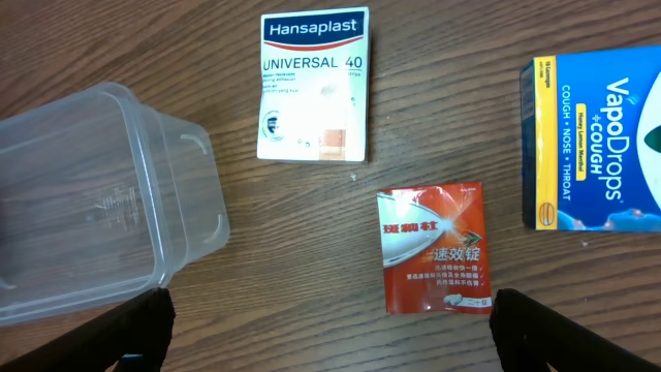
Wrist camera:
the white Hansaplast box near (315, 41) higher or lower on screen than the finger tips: higher
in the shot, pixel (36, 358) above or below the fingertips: below
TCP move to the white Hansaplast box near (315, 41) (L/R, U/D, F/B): left: 1.0 centimeters, then up: 6.5 centimeters, then forward: 18.3 centimeters
